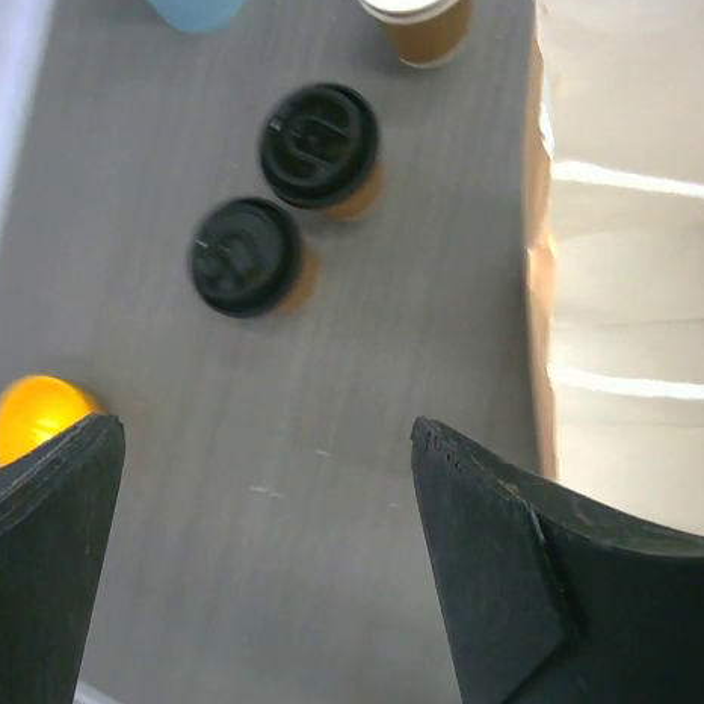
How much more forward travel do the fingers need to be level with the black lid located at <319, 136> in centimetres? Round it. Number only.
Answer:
30
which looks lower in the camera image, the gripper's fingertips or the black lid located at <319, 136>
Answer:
the gripper's fingertips
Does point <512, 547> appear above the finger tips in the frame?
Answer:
no
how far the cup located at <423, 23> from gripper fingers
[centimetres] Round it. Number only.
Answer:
37
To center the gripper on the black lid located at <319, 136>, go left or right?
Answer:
right
